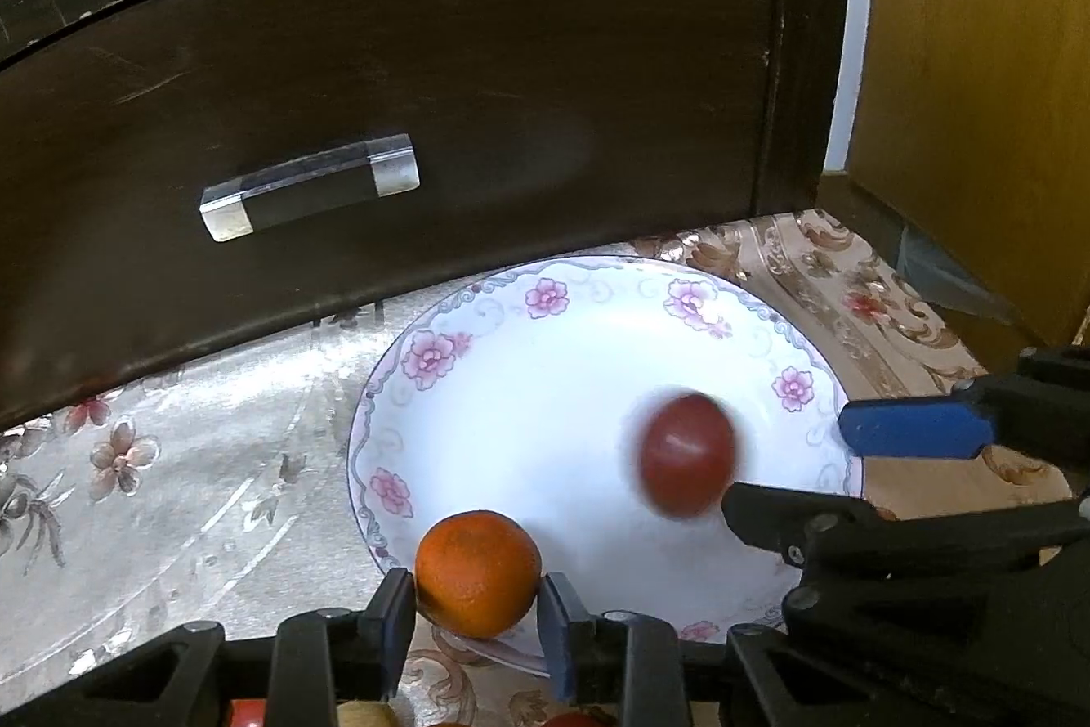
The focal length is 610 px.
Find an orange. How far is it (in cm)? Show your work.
Pixel: (477, 572)
Opposite edges: (457, 636), (495, 512)
Apparent size = sqrt((495 - 457)**2 + (636 - 512)**2) = 130 px
Real size ~ 3.1 cm
Depth = focal length * real size / apparent size = 610 * 3.1 / 130 = 14.5 cm
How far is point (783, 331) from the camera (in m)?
0.215
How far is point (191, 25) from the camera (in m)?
0.167
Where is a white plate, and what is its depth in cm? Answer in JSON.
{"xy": [555, 400], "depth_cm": 24.0}
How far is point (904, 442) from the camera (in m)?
0.138
